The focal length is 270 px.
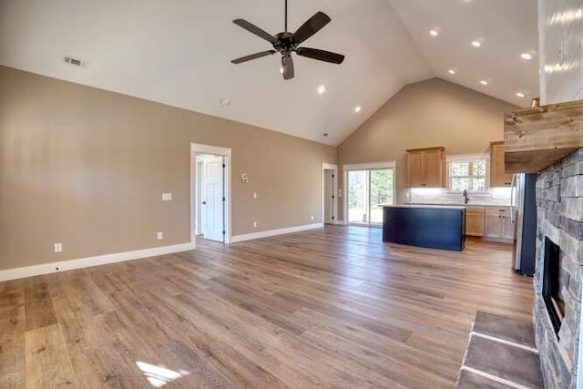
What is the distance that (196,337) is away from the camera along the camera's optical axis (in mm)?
2322

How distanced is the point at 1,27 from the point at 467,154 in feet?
30.9

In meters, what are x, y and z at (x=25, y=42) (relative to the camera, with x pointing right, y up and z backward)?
(-3.49, 2.00, -3.53)

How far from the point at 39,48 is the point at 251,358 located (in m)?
4.78

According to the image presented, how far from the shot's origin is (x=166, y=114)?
5371mm

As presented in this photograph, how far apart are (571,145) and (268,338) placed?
2.31 metres

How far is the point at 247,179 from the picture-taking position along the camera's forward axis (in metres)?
6.91

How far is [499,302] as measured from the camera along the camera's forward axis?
3010 millimetres

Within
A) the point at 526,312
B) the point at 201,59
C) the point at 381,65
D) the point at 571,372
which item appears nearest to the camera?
the point at 571,372

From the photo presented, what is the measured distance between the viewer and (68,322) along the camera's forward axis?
2.60m

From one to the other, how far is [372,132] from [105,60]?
7569mm

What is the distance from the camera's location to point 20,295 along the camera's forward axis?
324cm

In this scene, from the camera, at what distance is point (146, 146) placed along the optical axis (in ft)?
16.8

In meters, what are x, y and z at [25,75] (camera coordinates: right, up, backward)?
(-3.84, 1.72, -3.87)

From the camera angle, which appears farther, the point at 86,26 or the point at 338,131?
the point at 338,131

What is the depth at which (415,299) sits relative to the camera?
3.09 meters

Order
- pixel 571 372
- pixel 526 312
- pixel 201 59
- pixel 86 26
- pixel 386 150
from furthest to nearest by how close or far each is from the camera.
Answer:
pixel 386 150 > pixel 201 59 > pixel 86 26 > pixel 526 312 > pixel 571 372

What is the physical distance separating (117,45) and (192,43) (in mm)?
1057

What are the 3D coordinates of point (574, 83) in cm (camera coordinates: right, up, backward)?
(138, 54, -131)

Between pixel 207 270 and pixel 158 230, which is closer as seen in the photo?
pixel 207 270

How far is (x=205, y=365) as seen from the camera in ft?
6.39

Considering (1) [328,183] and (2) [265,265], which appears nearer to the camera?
(2) [265,265]

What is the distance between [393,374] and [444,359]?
468mm
